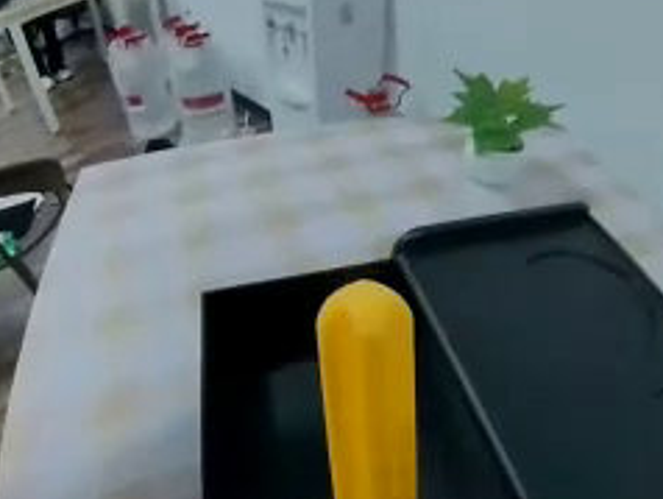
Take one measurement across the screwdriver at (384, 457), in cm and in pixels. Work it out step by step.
Actual size ≈ 2.1 cm
Opposite edges: (330, 459), (416, 457)
Apparent size = √((416 − 330)² + (459 − 457)²) = 86 px
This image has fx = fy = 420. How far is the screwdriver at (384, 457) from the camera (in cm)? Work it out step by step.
Depth = focal length × actual size / apparent size = 420 × 2.1 / 86 = 10.3 cm
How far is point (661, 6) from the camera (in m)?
0.633
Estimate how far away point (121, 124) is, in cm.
207.6
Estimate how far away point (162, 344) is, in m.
0.266
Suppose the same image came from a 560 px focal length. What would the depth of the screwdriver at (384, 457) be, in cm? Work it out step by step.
Depth = focal length × actual size / apparent size = 560 × 2.1 / 86 = 13.7 cm
